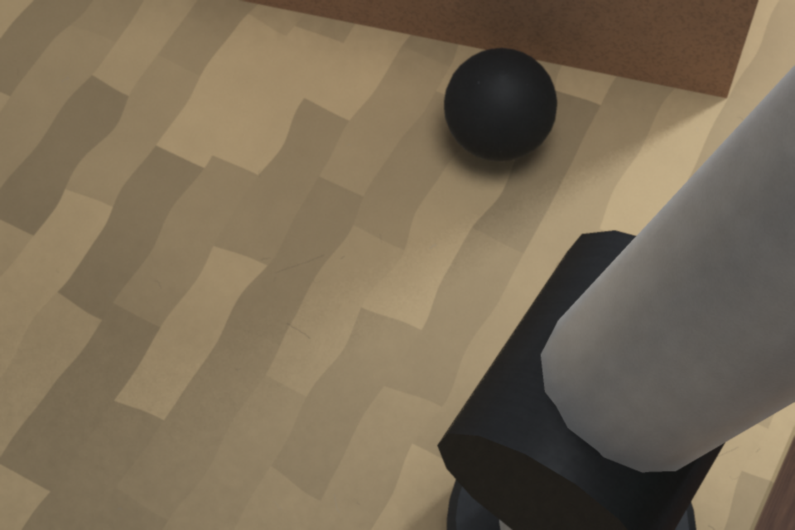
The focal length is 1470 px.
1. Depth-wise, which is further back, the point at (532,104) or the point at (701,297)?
the point at (532,104)
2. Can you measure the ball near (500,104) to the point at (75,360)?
0.243 meters
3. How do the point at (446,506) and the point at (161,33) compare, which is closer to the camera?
the point at (446,506)
